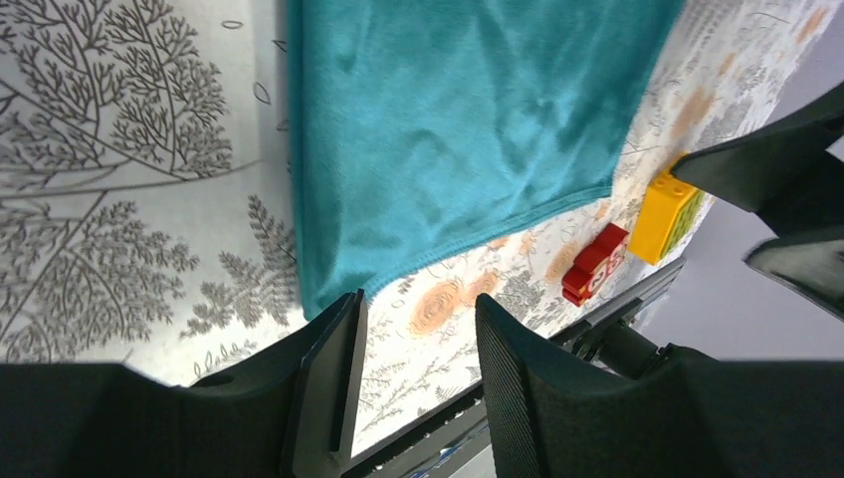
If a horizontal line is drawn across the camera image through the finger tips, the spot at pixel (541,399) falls below it.
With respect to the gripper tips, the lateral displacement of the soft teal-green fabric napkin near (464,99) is 2 centimetres to the right.
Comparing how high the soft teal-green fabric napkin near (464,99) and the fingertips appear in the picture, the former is higher.
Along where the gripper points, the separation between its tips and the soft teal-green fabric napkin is 7 centimetres.
